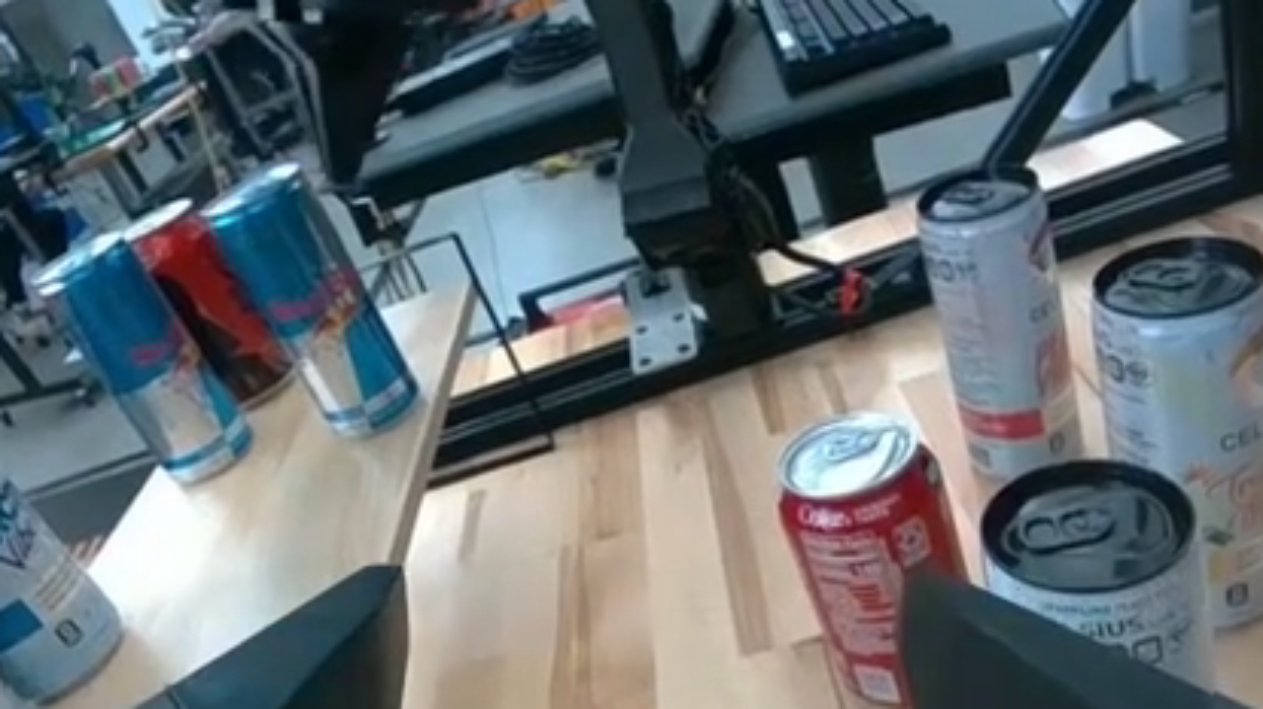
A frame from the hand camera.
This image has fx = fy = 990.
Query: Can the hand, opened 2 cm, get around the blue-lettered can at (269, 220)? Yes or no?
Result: no
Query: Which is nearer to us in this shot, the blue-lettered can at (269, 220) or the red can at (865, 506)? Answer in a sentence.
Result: Measured from the camera, the closer of the blue-lettered can at (269, 220) and the red can at (865, 506) is the red can.
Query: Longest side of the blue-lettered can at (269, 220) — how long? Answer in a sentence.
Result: The true length of the blue-lettered can at (269, 220), not its pixel size, is 13.9 cm.
